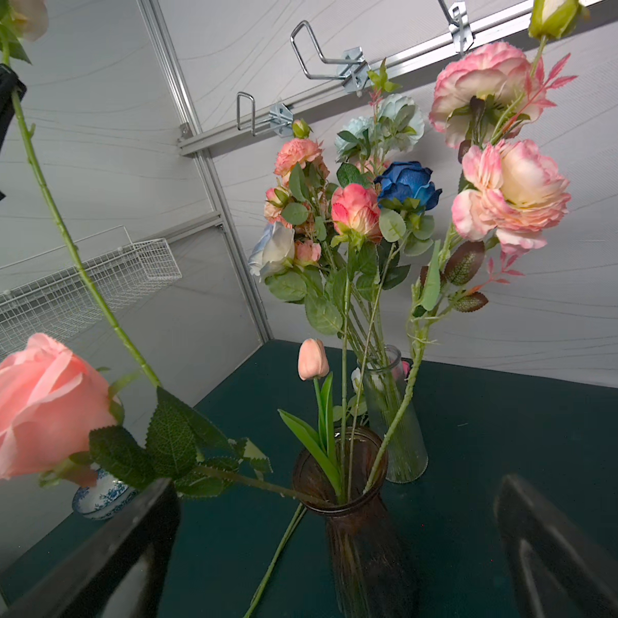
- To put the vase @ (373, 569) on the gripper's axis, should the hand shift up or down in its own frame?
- The gripper should go down.
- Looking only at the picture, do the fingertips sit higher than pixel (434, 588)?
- Yes.
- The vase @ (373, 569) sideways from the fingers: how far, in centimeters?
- It's 4.3 cm to the right.
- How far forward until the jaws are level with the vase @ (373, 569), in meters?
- Close to 0.148 m.
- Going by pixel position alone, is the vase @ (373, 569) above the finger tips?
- No.
